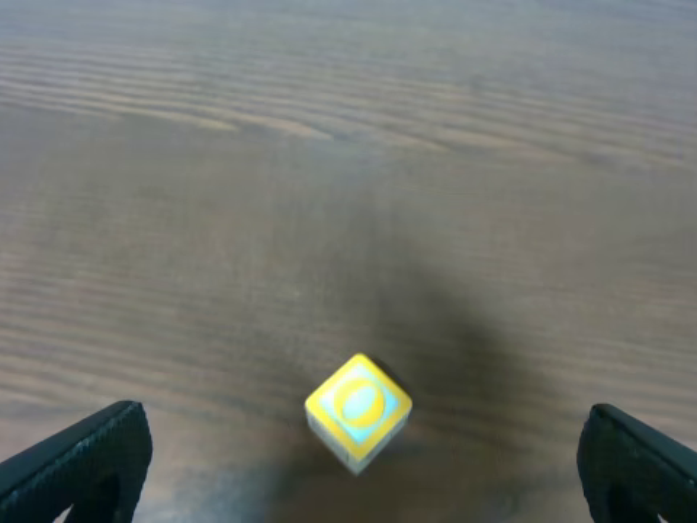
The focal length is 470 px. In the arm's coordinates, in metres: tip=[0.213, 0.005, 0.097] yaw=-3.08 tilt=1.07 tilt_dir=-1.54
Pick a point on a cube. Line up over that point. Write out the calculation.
Cube: at (359, 407)
Going straight down, the gripper lands at: (343, 506)
Offset right in the image ≈ 0.005 m
Offset up in the image ≈ 0.029 m
Image right, in the arm's axes = (cos(yaw), sin(yaw)) = (cos(-3.08), sin(-3.08)) = (-0.998, -0.062)
Image up, in the arm's axes = (-sin(yaw), cos(yaw)) = (0.062, -0.998)
Move = offset right × image right + offset up × image up = 0.005 × (-0.998, -0.062) + 0.029 × (0.062, -0.998) = (-0.003, -0.029) m
Goal = tip + move = (0.213, 0.005) + (-0.003, -0.029) = (0.210, -0.024) m
Length of the move = √((-0.003)² + (-0.029)²) = 0.029 m
Lined up already (within 0.02 m)? 0.029 ≥ 0.02, so no
